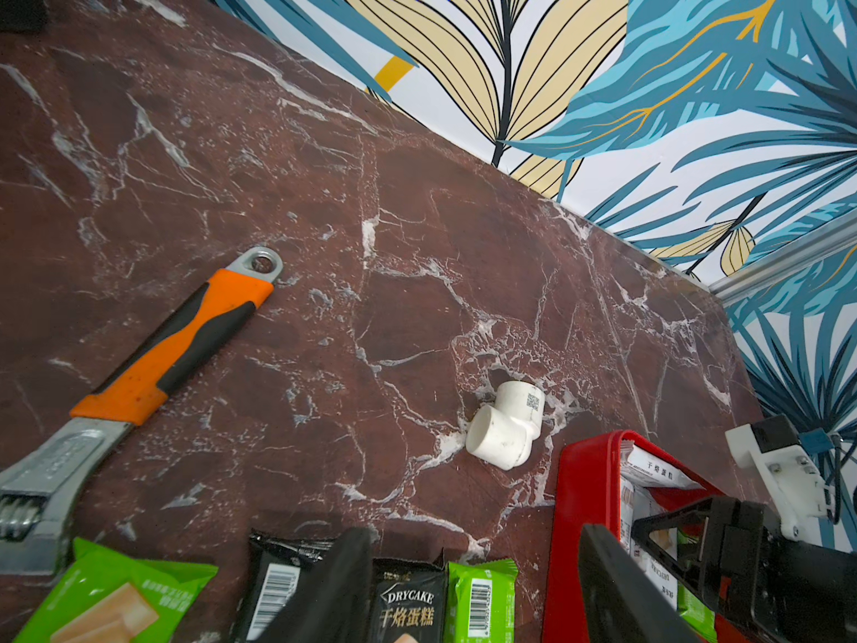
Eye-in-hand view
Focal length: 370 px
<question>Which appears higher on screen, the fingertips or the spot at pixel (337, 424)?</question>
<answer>The spot at pixel (337, 424)</answer>
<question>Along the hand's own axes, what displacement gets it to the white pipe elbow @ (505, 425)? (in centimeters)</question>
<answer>Right by 2 cm; down by 8 cm; forward by 14 cm</answer>
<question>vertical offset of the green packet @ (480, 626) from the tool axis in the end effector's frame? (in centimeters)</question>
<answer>Down by 15 cm</answer>
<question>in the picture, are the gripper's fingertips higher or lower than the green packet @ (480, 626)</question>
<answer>Higher</answer>
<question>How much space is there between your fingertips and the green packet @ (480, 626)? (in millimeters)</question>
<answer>About 162 mm</answer>
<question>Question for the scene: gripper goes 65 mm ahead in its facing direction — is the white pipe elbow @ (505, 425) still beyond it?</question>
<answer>Yes</answer>
